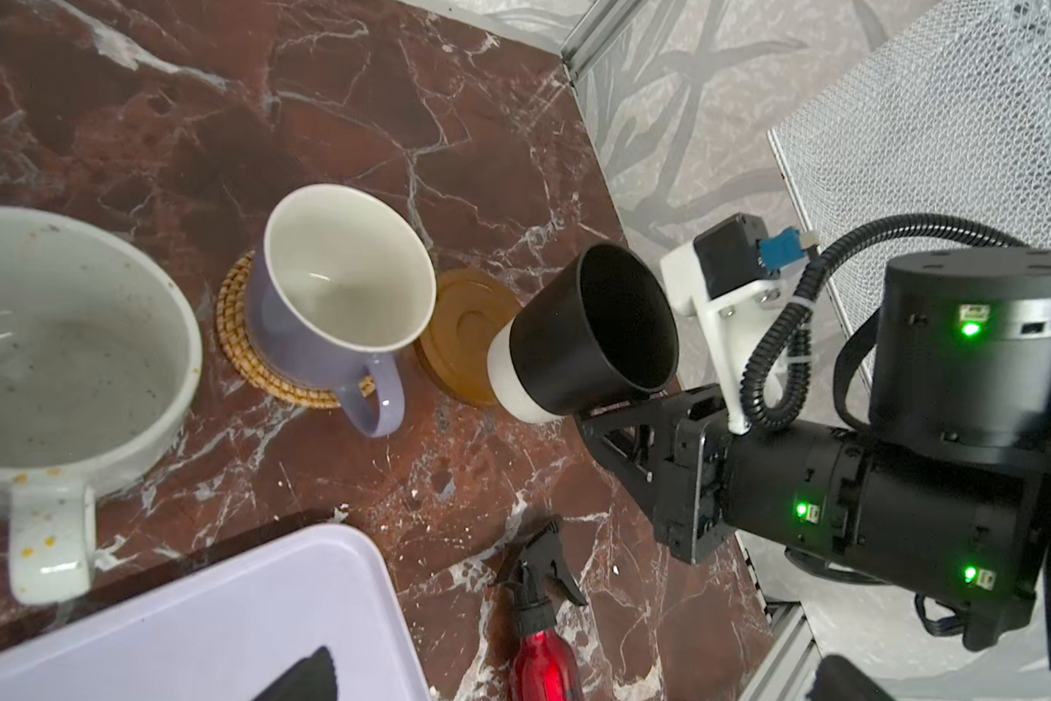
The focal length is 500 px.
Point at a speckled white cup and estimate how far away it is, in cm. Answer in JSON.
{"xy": [22, 347], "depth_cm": 22.8}
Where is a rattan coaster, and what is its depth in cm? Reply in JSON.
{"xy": [235, 323], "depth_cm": 29.4}
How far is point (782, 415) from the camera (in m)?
0.225
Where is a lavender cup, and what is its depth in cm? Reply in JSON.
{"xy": [341, 301], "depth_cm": 33.4}
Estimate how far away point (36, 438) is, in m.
0.225
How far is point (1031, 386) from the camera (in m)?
0.156
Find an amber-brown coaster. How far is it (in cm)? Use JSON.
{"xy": [464, 330], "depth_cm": 39.7}
